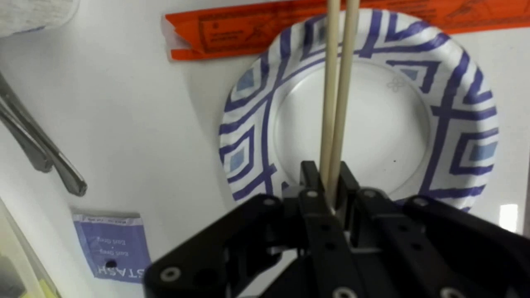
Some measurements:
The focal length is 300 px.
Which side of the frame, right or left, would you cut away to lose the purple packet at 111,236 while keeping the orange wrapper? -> left
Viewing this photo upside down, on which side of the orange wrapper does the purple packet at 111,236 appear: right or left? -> right
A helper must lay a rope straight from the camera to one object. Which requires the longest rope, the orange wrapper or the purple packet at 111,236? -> the purple packet
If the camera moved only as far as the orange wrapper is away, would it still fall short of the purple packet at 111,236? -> yes
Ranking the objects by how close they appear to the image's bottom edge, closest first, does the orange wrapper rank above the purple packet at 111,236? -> no
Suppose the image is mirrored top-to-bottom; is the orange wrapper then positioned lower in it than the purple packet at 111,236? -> yes
